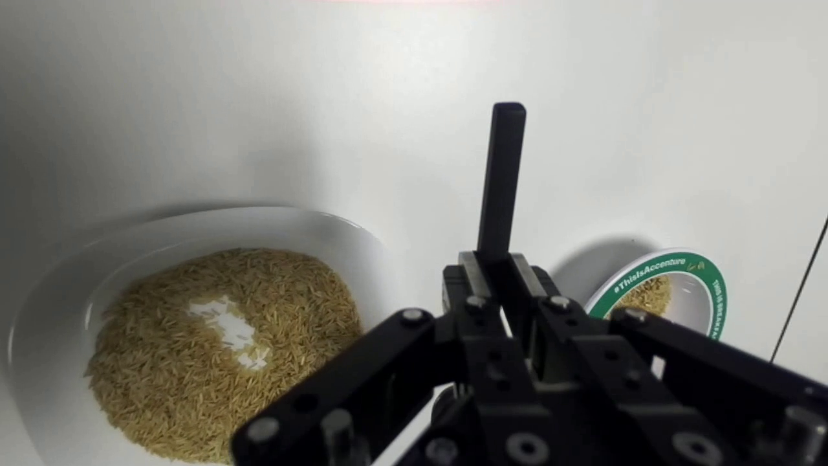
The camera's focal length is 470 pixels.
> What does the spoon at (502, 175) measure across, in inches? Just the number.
0.4
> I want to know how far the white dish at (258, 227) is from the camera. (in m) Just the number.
0.276
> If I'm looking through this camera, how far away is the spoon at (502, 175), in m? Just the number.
0.159
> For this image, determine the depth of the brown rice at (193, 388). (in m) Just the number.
0.289
